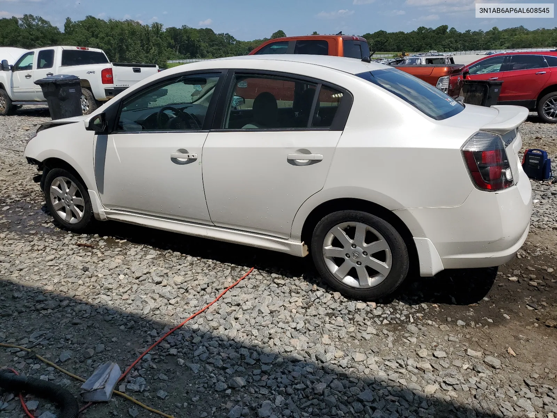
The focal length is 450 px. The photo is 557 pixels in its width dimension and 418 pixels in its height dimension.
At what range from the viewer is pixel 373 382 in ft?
9.04

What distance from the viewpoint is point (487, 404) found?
2541 mm

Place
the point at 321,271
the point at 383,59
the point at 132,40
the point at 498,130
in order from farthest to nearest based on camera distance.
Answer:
the point at 132,40 → the point at 383,59 → the point at 321,271 → the point at 498,130

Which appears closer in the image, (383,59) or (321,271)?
(321,271)

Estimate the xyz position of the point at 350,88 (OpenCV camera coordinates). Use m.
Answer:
(0.53, -0.89, 3.33)

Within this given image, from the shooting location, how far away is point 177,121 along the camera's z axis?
4051mm

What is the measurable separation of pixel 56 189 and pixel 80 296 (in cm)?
168

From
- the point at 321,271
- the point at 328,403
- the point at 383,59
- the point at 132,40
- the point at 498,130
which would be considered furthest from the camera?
the point at 132,40

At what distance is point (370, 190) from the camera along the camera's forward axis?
3.19m

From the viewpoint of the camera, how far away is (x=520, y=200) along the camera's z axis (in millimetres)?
3133

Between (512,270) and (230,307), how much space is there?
2500 mm

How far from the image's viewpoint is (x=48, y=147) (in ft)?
15.5

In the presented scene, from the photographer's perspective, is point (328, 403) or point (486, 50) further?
point (486, 50)

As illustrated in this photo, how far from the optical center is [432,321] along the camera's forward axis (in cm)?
335

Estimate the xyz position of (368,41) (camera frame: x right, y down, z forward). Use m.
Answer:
(2.31, -4.31, 11.62)

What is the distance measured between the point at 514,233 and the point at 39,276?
397cm

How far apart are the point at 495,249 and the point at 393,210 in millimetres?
728

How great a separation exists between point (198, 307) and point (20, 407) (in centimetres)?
137

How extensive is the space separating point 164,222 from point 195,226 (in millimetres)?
350

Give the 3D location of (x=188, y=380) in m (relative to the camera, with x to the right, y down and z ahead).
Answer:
(-0.57, 1.07, 2.82)

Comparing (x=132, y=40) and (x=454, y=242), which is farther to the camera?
(x=132, y=40)

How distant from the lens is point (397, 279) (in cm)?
334

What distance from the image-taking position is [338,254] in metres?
3.52
